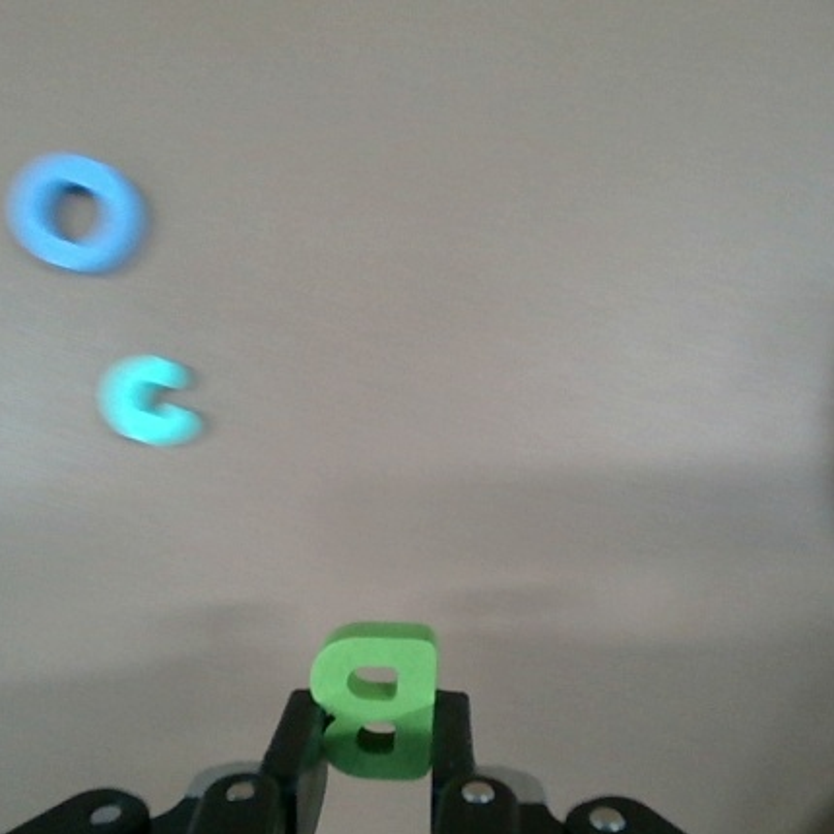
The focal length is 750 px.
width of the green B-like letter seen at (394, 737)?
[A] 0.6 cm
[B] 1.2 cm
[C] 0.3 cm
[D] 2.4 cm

[D] 2.4 cm

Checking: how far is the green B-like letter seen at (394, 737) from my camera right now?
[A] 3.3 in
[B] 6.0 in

[B] 6.0 in

